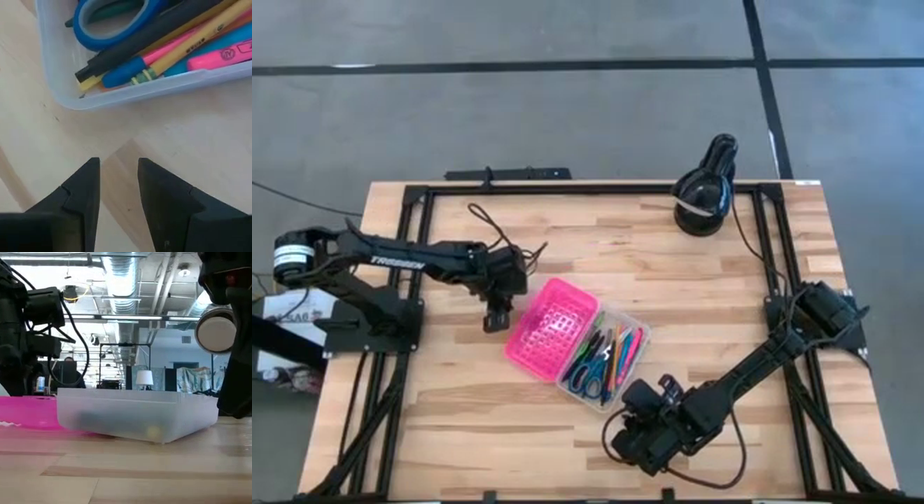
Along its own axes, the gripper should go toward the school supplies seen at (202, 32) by 4.4 centimeters to the right and 6.1 centimeters up.
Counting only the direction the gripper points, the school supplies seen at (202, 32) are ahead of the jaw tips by 3.1 centimeters.
